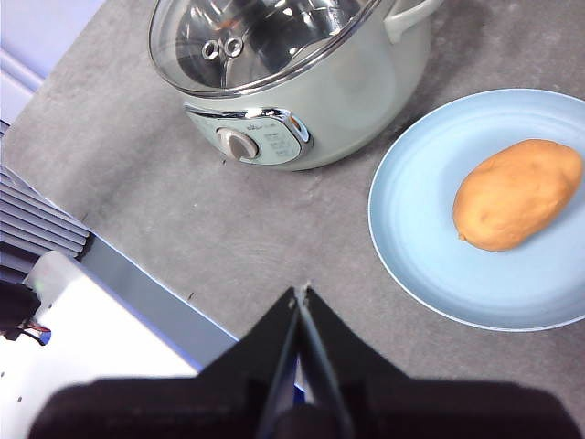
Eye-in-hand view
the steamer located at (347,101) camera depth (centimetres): 33.2
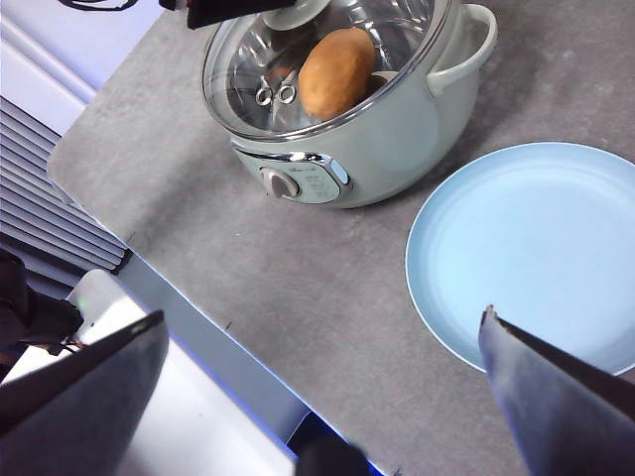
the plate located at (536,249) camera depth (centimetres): 36.6
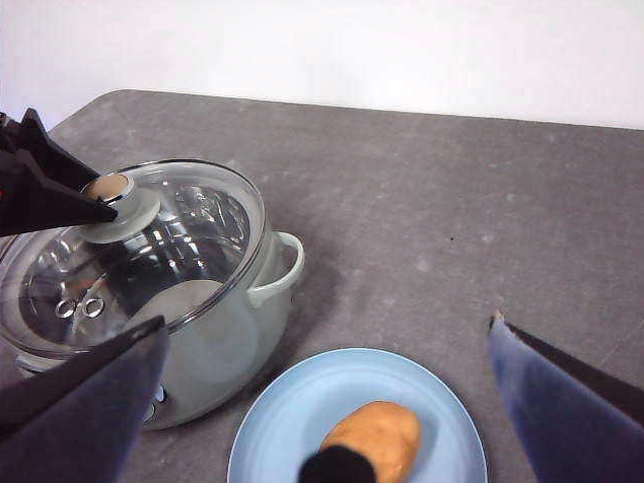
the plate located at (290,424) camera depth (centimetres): 40.6
